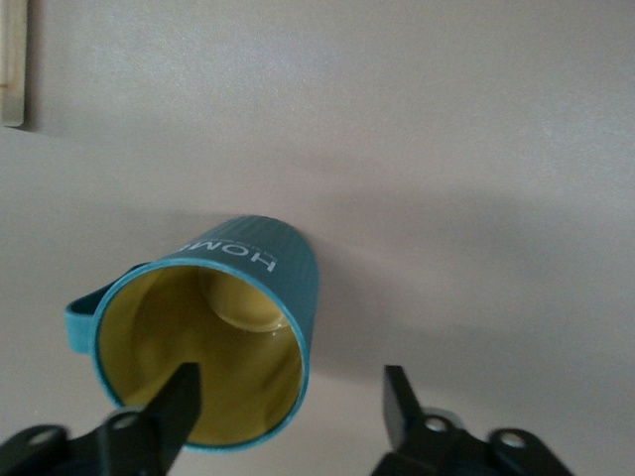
how far forward along the gripper's axis is the cup relative to the finger tips
Answer in centimetres. Return JSON.
=> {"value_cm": 7.4}
What direction, left or right, puts the gripper in line with the cup? Return JSON.
=> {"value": "left"}
